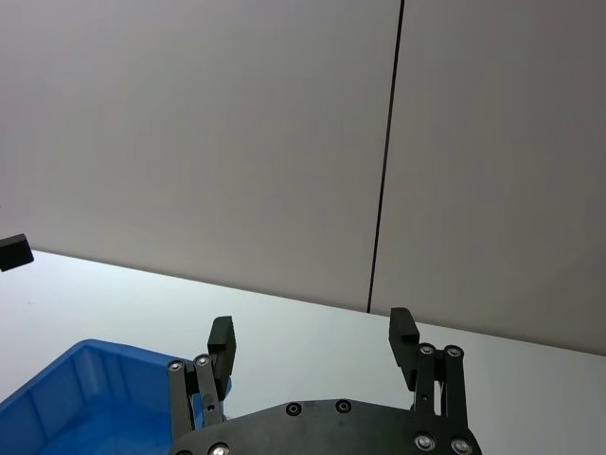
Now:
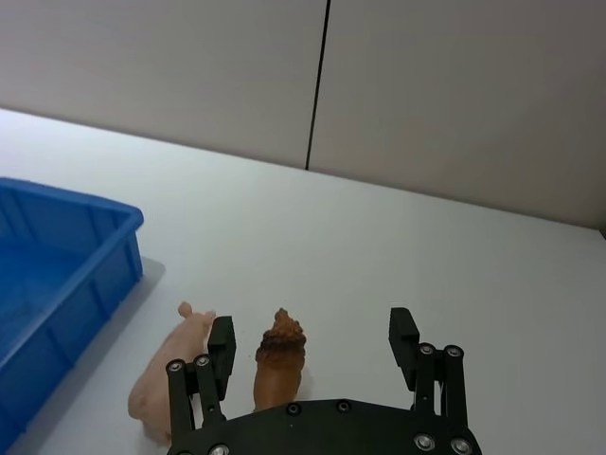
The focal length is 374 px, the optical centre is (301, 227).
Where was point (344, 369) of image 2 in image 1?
out of view
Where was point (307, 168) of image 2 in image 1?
[368, 310]
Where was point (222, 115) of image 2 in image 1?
[288, 264]
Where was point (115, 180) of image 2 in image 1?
[194, 331]
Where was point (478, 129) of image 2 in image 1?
[536, 272]
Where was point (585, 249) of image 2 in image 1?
out of view
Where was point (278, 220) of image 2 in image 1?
[348, 370]
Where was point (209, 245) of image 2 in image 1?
[285, 401]
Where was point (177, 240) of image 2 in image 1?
[254, 395]
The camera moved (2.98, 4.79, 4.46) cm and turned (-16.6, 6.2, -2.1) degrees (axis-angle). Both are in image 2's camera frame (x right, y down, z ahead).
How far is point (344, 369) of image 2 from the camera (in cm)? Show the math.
In image 1: out of view, so can't triangulate
Depth ≈ 31.0 cm
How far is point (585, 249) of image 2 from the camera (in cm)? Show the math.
In image 1: out of view, so can't triangulate
Depth ≈ 47.2 cm
